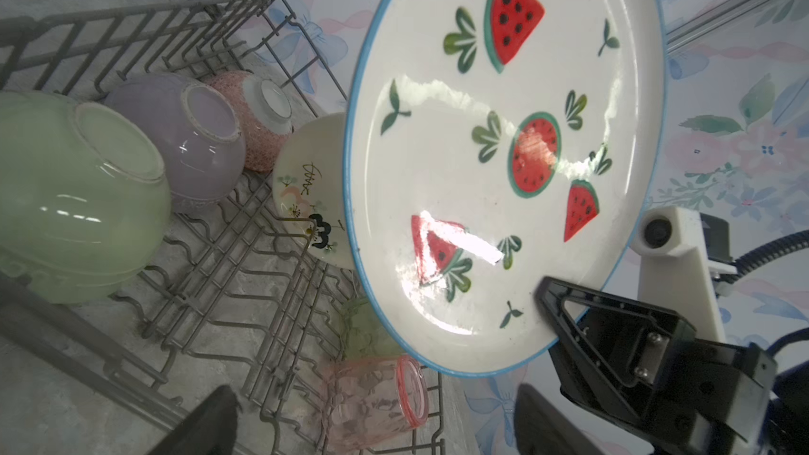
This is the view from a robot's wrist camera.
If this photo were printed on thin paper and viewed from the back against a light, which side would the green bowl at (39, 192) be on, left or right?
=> right
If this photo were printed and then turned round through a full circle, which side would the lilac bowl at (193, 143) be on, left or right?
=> left
